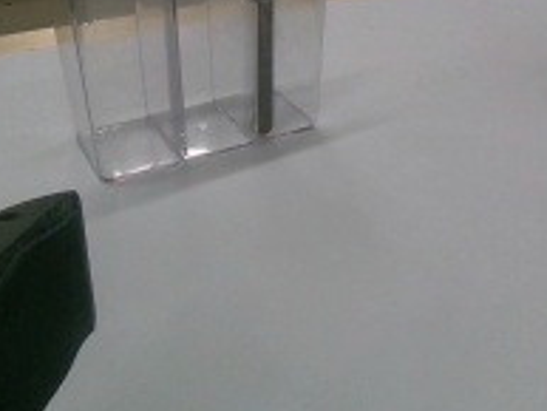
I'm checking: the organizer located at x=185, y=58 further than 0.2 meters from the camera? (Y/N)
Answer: Y
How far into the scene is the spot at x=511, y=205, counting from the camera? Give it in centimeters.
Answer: 29.8 centimeters
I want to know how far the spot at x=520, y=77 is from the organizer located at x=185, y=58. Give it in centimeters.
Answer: 25.2 centimeters
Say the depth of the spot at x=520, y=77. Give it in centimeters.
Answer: 41.9 centimeters
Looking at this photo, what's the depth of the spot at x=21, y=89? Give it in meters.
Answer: 0.393 meters
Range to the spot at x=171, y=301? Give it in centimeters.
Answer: 24.8 centimeters
